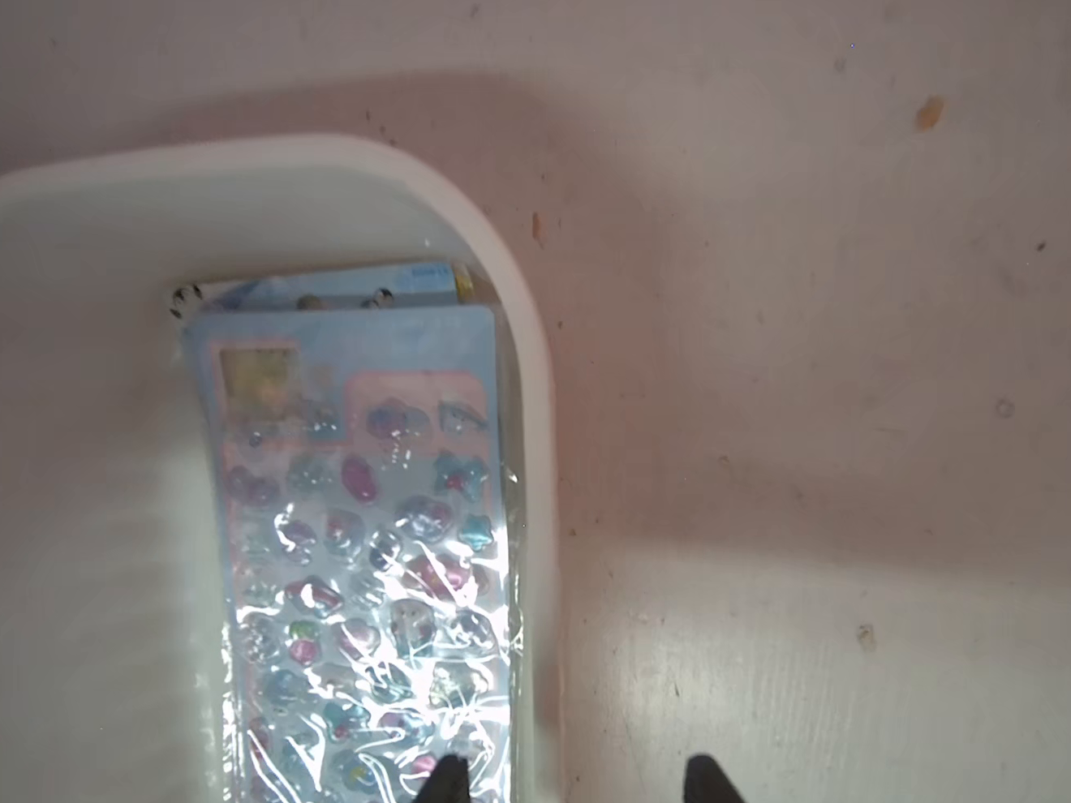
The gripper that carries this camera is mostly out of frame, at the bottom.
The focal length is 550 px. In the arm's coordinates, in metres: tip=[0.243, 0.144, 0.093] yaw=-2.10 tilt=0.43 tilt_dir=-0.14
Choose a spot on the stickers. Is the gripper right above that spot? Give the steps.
Stickers: at (370, 581)
Going straight down, the gripper lands at: (620, 623)
Offset right in the picture ≈ -0.084 m
Offset up in the picture ≈ 0.010 m
Picture right, in the arm's axes = (cos(yaw), sin(yaw)) = (cos(-2.10), sin(-2.10)) = (-0.505, -0.863)
Picture up, in the arm's axes = (-sin(yaw), cos(yaw)) = (0.863, -0.505)
Move = offset right · picture right + offset up · picture up = -0.084 · (-0.505, -0.863) + 0.010 · (0.863, -0.505) = (0.051, 0.067) m
Goal = tip + move = (0.243, 0.144) + (0.051, 0.067) = (0.294, 0.211) m
Distance to move = √(0.051² + 0.067²) = 0.084 m
Lined up (within 0.02 m)? 0.084 ≥ 0.02, so no
